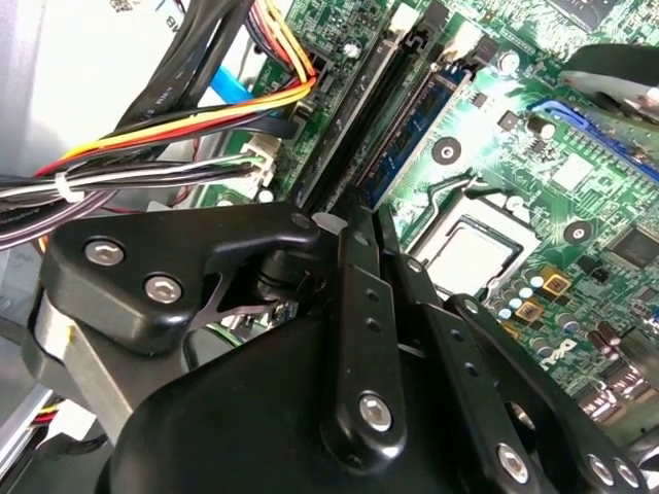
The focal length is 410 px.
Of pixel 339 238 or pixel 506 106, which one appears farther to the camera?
pixel 506 106

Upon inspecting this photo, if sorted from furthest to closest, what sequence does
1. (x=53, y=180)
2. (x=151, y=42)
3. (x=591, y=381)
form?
1. (x=591, y=381)
2. (x=151, y=42)
3. (x=53, y=180)

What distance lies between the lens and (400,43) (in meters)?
0.14

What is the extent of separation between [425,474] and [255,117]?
101 millimetres

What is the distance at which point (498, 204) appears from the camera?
0.579ft

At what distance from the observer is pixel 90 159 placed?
0.389 ft

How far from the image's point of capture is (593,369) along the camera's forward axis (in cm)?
22.7

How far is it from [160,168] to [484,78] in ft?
0.40

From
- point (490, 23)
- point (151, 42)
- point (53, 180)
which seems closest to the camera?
point (53, 180)

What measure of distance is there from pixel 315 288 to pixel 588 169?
134 mm

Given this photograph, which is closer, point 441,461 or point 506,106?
point 441,461

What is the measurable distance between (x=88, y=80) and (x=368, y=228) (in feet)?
0.46

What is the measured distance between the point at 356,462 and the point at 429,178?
134 millimetres

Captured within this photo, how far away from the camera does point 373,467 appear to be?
0.203 feet

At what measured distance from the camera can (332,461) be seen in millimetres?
62

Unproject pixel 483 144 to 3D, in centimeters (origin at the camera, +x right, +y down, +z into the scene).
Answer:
(6.4, -4.1, 16.7)

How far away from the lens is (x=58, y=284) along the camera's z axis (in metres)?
0.07

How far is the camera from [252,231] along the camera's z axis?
10.5 cm

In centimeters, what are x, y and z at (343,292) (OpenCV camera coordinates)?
(0.3, 1.1, 9.4)

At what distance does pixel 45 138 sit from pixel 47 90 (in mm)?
23

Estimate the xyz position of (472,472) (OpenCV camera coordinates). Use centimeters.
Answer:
(2.3, 3.7, 6.6)

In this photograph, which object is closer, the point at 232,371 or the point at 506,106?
the point at 232,371

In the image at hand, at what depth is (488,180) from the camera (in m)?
0.17
